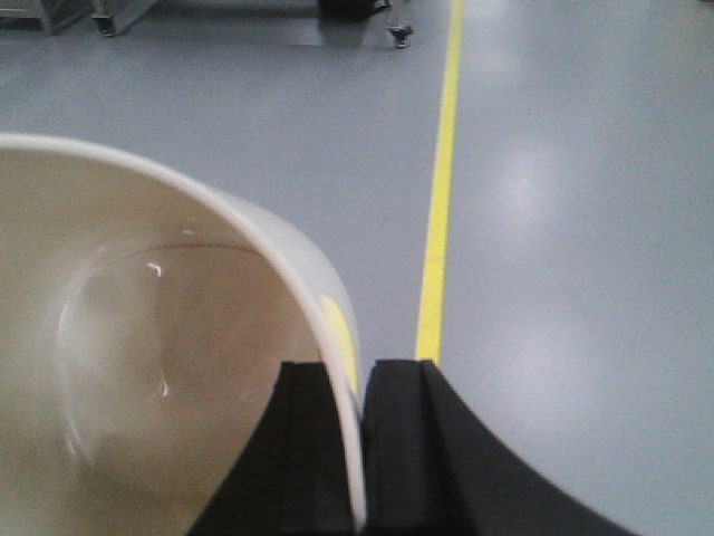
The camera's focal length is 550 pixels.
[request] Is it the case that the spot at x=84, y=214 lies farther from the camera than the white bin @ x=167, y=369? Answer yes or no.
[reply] No
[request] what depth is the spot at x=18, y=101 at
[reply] Approximately 2.24 m.
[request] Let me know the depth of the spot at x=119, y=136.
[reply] The spot at x=119, y=136 sits about 2.03 m away.
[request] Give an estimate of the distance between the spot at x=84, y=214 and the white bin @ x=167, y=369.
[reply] That's roughly 0.07 m.
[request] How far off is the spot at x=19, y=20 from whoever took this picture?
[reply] Around 2.90 m.
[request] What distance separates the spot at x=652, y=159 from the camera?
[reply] Approximately 1.89 m.
